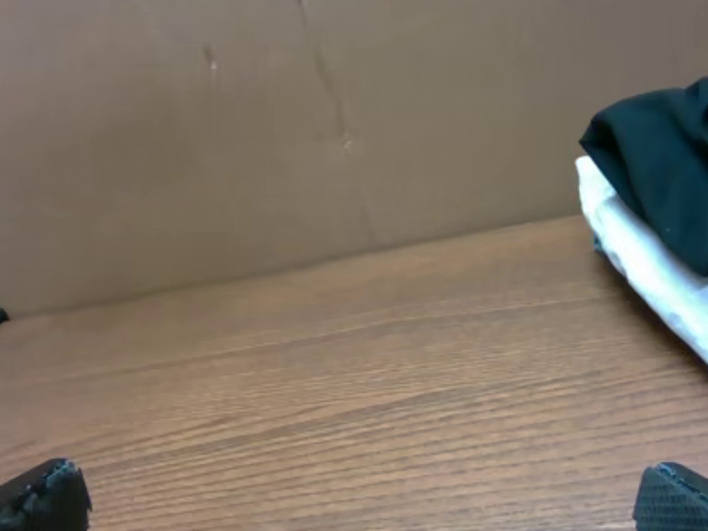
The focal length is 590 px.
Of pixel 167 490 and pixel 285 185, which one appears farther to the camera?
pixel 285 185

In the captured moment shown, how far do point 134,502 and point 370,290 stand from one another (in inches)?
11.00

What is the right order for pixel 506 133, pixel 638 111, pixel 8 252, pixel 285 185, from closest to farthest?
pixel 638 111 < pixel 506 133 < pixel 285 185 < pixel 8 252

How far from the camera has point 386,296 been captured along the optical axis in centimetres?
55.1

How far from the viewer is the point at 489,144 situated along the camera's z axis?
577mm

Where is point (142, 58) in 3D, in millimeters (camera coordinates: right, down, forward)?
(-204, -199, 569)

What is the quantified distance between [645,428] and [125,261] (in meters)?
0.582

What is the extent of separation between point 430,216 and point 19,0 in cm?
44.7

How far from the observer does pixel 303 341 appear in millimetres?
520

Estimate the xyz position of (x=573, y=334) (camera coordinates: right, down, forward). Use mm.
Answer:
(159, 50, 421)

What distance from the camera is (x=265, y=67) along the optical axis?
0.561m

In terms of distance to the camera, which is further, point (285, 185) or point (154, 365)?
point (285, 185)

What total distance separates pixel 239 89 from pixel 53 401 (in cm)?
34.4

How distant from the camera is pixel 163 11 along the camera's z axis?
1.786 feet

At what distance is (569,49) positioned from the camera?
20.67 inches

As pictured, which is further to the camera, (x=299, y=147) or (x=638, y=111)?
(x=299, y=147)

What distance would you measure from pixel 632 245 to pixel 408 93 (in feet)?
0.877

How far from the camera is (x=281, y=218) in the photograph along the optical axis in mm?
645

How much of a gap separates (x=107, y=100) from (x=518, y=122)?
1.341 feet

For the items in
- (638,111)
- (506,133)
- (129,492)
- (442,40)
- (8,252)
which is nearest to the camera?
(638,111)

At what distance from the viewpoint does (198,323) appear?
0.611m

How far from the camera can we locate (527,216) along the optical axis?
61.2cm

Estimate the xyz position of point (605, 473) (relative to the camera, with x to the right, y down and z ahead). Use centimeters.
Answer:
(13.3, 11.0, 30.6)
